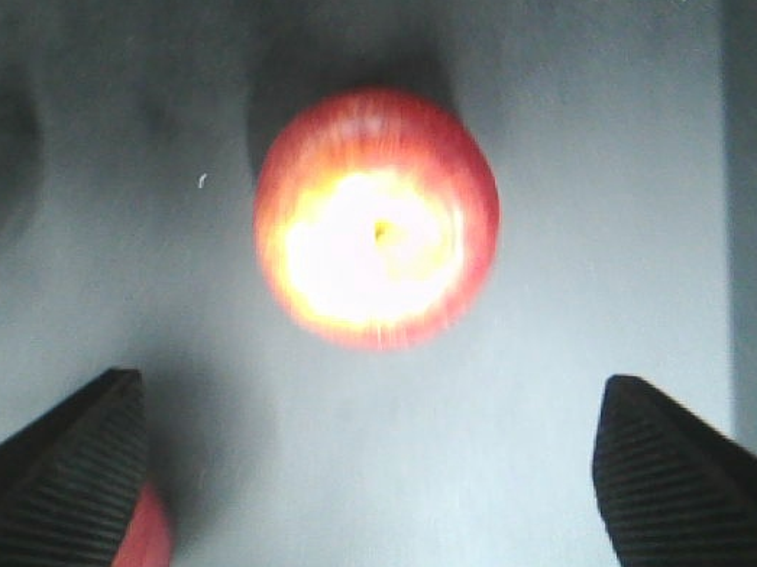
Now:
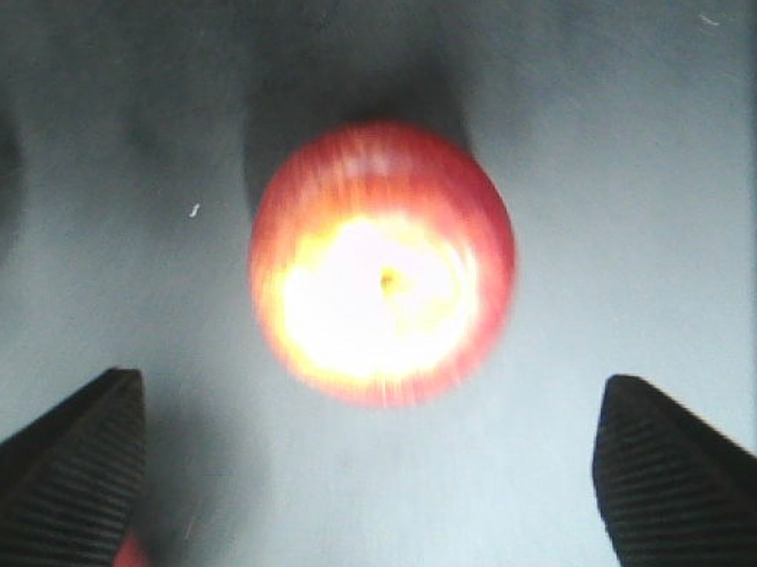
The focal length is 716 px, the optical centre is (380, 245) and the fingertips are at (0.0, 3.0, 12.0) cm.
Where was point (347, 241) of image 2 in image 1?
[343, 195]
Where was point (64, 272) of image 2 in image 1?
[81, 239]
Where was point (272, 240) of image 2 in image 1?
[275, 197]
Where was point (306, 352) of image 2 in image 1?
[307, 300]
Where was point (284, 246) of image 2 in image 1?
[286, 202]
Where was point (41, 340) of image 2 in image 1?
[60, 304]
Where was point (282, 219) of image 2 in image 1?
[284, 177]
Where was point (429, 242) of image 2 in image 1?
[418, 195]
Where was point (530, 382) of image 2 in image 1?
[517, 337]
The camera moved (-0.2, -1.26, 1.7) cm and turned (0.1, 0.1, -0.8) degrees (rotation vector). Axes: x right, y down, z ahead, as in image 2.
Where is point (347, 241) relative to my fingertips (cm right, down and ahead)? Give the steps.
In image 1: (343, 195)
Lens distortion: small
Without the rotation = (343, 195) rotated by (-0.1, -0.1, 0.8) degrees = (342, 196)
Parallax in y = 196 - 241 = -45 px
Pixels from centre = 196 - 245 = -49 px
Depth = (focal length · move down - pixels from centre · move ahead) / parallax = (716 · (-1.26) - (-49) · 1.7) / (-45) = (-902.16 - (-83.3)) / (-45) = -818.86 / (-45) = 18.2 cm
Right of the camera = (x - centre x) · depth / focal length = (347 - 380) · 18.2 / 716 = -0.8 cm
Down from the camera = (y - centre y) · depth / focal length = (241 - 245) · 18.2 / 716 = -0.1 cm
Offset = (right, down, depth) - fingertips = (-0.8, -0.1, 18.2) - (0.0, 3.0, 12.0) = (-0.8, -3.1, 6.2) cm
If I closed now, would that point be between the fingertips? no
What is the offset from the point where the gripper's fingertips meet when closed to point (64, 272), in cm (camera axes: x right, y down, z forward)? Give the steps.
In image 1: (81, 239)
Lens distortion: small
Without the rotation = (81, 239) rotated by (-0.1, -0.1, 0.8) degrees = (80, 236)
Parallax in y = 236 - 272 = -36 px
Pixels from centre = 236 - 245 = -9 px
Depth = (focal length · move down - pixels from centre · move ahead) / parallax = (716 · (-1.26) - (-9) · 1.7) / (-36) = (-902.16 - (-15.3)) / (-36) = -886.86 / (-36) = 24.6 cm
Right of the camera = (x - centre x) · depth / focal length = (64 - 380) · 24.6 / 716 = -10.9 cm
Down from the camera = (y - centre y) · depth / focal length = (272 - 245) · 24.6 / 716 = 0.9 cm
Offset = (right, down, depth) - fingertips = (-10.9, 0.9, 24.6) - (0.0, 3.0, 12.0) = (-10.9, -2.1, 12.6) cm
If I closed now, would that point be between the fingertips? no
